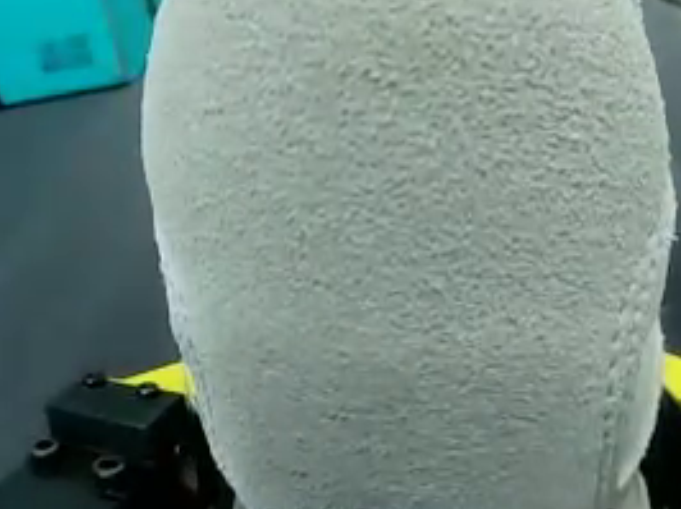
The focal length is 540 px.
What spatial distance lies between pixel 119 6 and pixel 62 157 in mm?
116

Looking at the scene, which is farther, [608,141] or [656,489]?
[656,489]

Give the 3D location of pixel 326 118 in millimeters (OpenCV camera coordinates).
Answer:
(-2, -14, 54)

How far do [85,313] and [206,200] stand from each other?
0.488ft

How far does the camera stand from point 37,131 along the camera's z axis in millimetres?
310

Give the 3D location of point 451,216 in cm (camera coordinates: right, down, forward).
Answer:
(1.1, -0.4, 5.4)

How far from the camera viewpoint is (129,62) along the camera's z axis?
335 mm

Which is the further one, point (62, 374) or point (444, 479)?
point (62, 374)

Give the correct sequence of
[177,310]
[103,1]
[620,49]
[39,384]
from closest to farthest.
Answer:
[620,49]
[177,310]
[39,384]
[103,1]

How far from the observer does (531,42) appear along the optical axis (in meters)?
0.048

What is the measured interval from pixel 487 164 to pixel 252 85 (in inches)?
1.02

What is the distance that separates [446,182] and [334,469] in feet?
0.129

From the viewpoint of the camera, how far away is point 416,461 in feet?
0.207

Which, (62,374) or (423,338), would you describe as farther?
(62,374)

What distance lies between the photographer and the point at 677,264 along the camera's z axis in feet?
0.492

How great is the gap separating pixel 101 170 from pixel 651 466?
263 millimetres

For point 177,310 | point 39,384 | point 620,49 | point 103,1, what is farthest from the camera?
point 103,1

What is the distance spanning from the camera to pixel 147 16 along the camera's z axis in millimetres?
350

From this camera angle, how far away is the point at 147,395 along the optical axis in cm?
9.0

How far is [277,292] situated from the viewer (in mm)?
60

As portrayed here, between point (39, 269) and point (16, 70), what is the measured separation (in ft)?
0.708

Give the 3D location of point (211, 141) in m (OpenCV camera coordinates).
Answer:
(-0.014, -0.012, 0.058)

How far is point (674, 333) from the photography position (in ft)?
0.435
